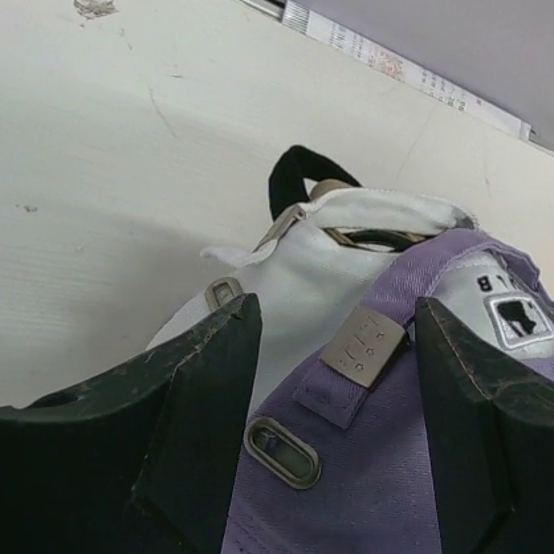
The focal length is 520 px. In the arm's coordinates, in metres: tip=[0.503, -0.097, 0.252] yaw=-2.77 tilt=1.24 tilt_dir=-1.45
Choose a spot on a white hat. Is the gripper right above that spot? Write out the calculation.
White hat: at (288, 292)
Going straight down, the gripper lands at: (298, 317)
Gap right in the image ≈ -0.002 m
Gap up in the image ≈ 0.008 m
Image right, in the arm's axes = (cos(yaw), sin(yaw)) = (cos(-2.77), sin(-2.77)) = (-0.932, -0.363)
Image up, in the arm's axes = (-sin(yaw), cos(yaw)) = (0.363, -0.932)
Move = gap right × image right + gap up × image up = -0.002 × (-0.932, -0.363) + 0.008 × (0.363, -0.932) = (0.005, -0.007) m
Target = tip + move = (0.503, -0.097) + (0.005, -0.007) = (0.508, -0.104) m
Distance to move = √(0.005² + (-0.007)²) = 0.009 m
Lined up (within 0.02 m)? 0.009 < 0.02, so yes
